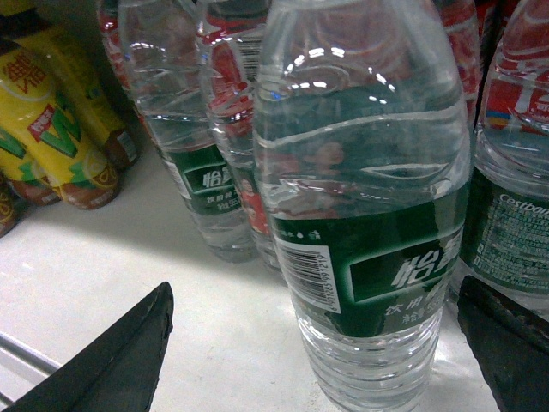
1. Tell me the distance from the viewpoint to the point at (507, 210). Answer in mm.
138 millimetres
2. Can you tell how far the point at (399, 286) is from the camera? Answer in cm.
9 centimetres
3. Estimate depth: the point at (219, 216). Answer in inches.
10 inches
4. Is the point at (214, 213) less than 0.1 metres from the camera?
No
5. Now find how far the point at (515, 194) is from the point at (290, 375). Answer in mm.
160 millimetres
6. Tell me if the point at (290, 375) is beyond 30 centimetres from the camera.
No
